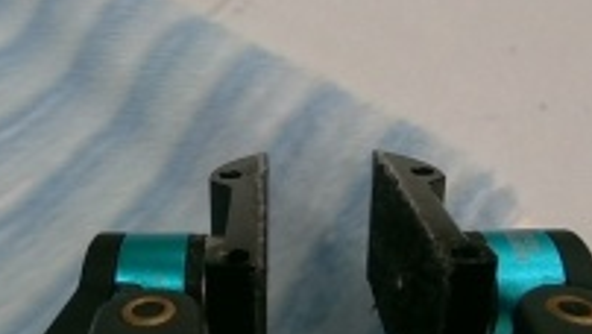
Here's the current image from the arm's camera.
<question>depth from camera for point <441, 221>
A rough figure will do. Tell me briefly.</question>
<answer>I'd estimate 8 centimetres.</answer>
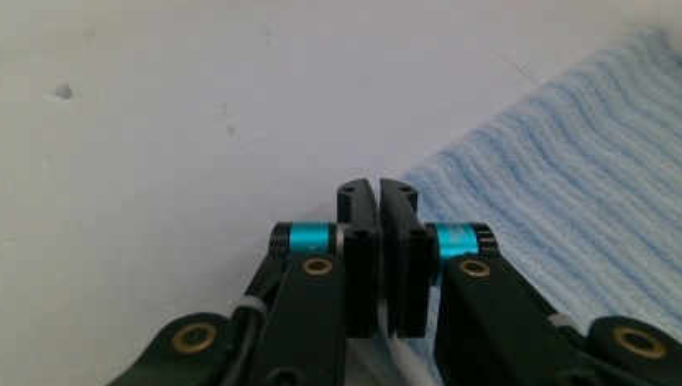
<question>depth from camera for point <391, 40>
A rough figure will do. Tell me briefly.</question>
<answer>I'd estimate 18 centimetres.</answer>
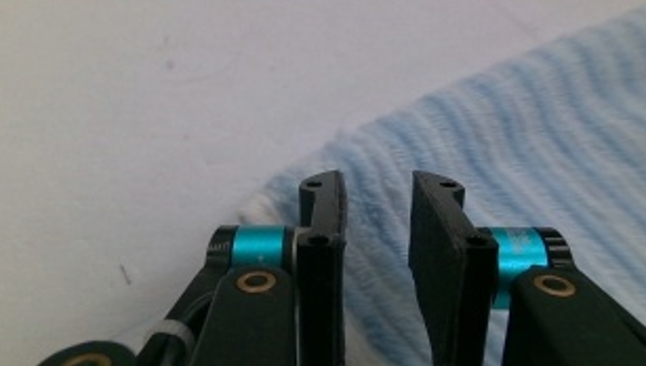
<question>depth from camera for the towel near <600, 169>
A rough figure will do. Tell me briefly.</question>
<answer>I'd estimate 15 centimetres.</answer>
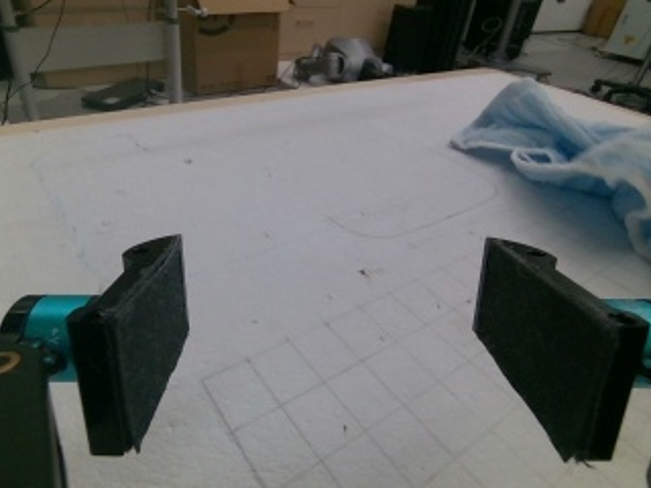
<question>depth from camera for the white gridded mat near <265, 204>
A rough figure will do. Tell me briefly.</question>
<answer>I'd estimate 27 centimetres.</answer>
